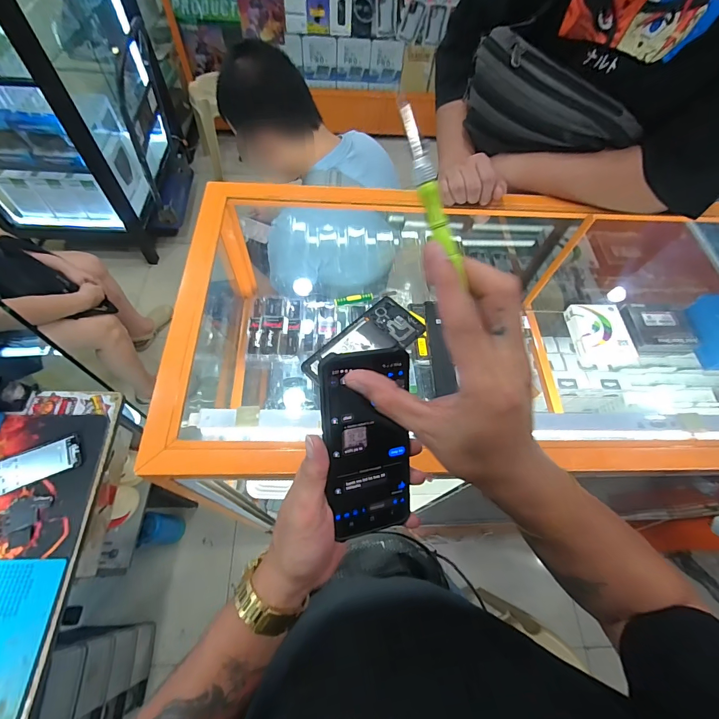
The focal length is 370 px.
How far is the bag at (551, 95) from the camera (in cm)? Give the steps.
Endpoints: (465, 127), (642, 127)
True size ≈ 28.0 cm
Apparent size = 642 - 465 = 177 px
Depth = focal length · true size / apparent size = 370 · 28.0 / 177 = 58.5 cm
